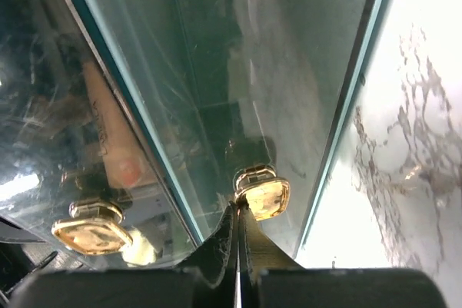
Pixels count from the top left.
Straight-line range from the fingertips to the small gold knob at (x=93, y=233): 7.1 cm.
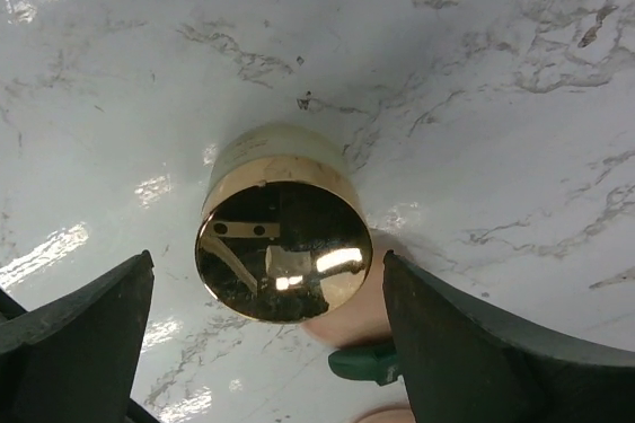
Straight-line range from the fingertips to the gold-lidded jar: 1.9 cm.
